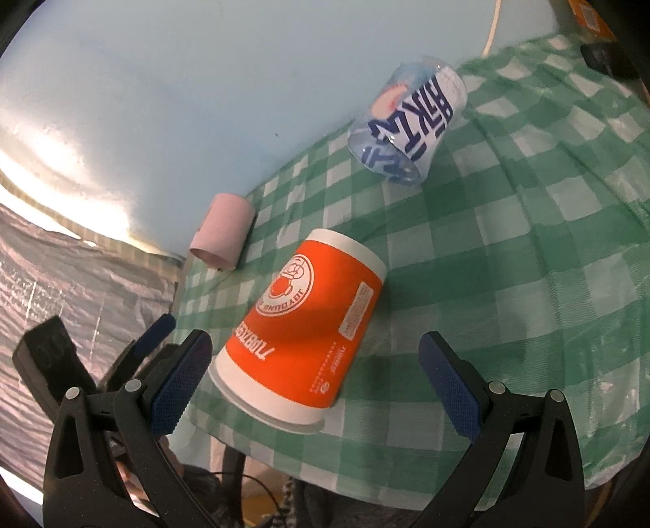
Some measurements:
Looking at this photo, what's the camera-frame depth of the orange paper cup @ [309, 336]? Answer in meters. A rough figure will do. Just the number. 0.12
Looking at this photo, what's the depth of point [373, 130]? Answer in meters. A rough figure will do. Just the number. 0.15
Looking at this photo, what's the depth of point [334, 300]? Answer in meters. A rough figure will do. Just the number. 0.13
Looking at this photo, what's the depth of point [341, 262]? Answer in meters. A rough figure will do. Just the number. 0.14
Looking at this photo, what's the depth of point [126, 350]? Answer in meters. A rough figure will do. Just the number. 0.19
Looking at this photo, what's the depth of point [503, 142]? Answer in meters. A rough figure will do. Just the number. 0.14
